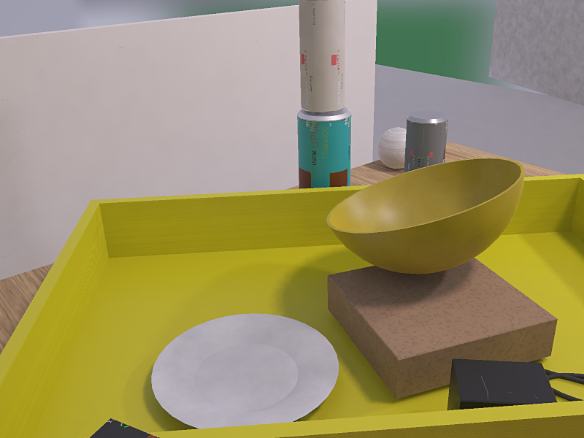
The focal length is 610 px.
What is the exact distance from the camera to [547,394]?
16.55 inches

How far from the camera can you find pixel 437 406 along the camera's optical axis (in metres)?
0.491

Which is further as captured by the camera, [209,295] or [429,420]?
[209,295]

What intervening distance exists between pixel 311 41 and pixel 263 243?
0.799 ft

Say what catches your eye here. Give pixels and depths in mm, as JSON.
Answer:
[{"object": "box", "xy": [436, 322], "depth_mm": 521}, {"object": "bowl", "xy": [428, 204], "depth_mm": 666}, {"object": "can", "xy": [324, 150], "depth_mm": 732}, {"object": "ball", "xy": [393, 147], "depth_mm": 965}]

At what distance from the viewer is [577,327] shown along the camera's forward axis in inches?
23.01

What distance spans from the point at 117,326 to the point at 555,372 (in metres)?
0.407

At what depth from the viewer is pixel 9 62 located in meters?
0.813

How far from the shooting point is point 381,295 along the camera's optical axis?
1.847 feet

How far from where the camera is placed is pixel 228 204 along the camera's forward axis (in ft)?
2.370

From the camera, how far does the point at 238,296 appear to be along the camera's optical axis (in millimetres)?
651

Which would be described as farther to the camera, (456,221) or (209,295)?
(209,295)

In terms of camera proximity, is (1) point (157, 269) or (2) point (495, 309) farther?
(1) point (157, 269)

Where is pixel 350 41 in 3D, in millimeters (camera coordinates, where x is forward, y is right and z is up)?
(1175, 112, 340)

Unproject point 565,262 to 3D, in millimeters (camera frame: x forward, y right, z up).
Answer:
(700, 313, -50)

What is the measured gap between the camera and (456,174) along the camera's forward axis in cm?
65.5

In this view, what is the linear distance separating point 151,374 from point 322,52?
39.3 centimetres

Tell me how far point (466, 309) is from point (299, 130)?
1.029 ft
